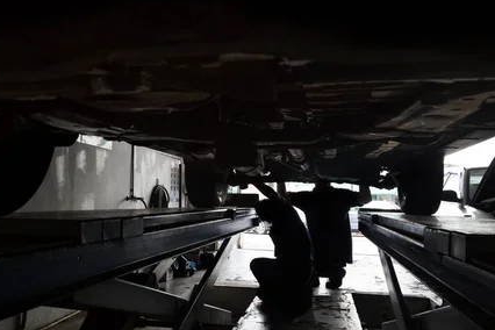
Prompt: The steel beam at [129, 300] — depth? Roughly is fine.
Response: 339 cm.

